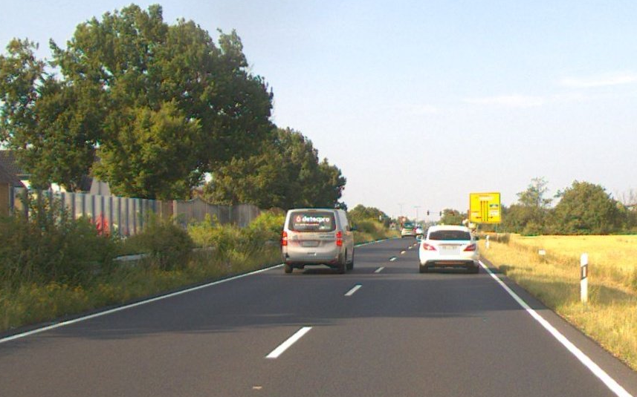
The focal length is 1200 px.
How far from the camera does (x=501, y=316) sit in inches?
789

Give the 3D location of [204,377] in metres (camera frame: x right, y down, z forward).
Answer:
(-1.14, 1.73, 12.34)

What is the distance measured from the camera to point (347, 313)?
20.9 metres

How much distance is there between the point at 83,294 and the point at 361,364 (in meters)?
9.02

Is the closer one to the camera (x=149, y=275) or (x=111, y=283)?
(x=111, y=283)

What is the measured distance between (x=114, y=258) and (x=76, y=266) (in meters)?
3.12

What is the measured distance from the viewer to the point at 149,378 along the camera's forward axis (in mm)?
12345

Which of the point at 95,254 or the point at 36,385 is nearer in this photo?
the point at 36,385

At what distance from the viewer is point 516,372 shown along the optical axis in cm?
1259

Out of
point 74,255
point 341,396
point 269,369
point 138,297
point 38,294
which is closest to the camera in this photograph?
point 341,396

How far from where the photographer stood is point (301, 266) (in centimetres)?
3475

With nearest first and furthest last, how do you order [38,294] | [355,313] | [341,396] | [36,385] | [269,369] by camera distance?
[341,396]
[36,385]
[269,369]
[38,294]
[355,313]

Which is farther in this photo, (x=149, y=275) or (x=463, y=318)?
(x=149, y=275)

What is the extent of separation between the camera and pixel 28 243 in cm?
2130

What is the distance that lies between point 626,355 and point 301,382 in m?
4.43

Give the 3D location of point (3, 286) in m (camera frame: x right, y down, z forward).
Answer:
(-4.80, 1.30, 19.10)

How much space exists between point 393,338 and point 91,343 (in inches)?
153

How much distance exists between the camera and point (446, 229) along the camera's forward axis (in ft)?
119

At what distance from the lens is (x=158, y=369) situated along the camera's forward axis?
1317cm

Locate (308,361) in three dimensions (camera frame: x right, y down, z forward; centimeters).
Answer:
(-10, 175, 1358)

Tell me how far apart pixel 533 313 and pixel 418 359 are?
7.43 metres

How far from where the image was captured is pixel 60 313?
785 inches

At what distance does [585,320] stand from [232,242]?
22960 millimetres
